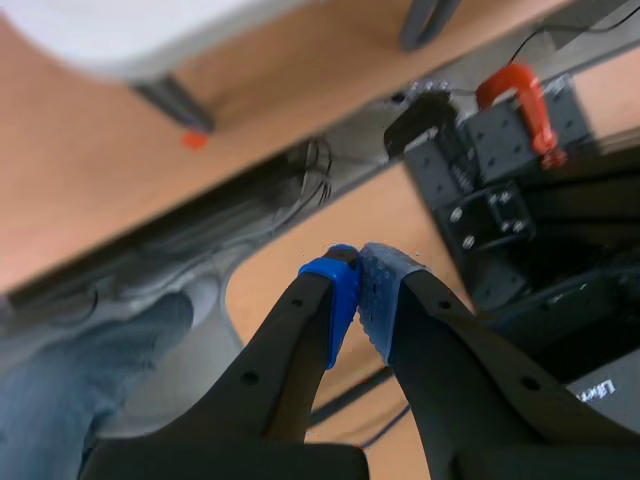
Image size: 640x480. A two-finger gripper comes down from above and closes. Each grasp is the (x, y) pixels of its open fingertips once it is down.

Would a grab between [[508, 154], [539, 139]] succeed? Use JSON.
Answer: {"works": false, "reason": "misses"}

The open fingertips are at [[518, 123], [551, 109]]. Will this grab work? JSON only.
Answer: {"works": true}

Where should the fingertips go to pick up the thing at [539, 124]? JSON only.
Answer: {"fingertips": [[516, 116], [548, 101]]}

